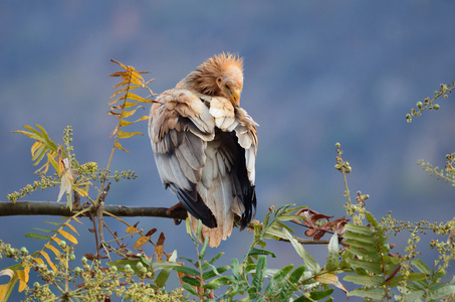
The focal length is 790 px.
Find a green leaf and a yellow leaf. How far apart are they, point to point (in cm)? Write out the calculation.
Green leaf: pixel (303, 254), depth ≈ 211.8 cm
Yellow leaf: pixel (330, 281), depth ≈ 207.5 cm
Gap across the image ≈ 9.4 cm
Depth gap = 211.8 − 207.5 = 4.3 cm
Total distance = √(gap across the image² + depth gap²) = √(9.4² + 4.3²) = 10.3 cm
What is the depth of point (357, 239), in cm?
200.2
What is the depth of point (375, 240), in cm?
199.8
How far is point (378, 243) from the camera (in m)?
1.997
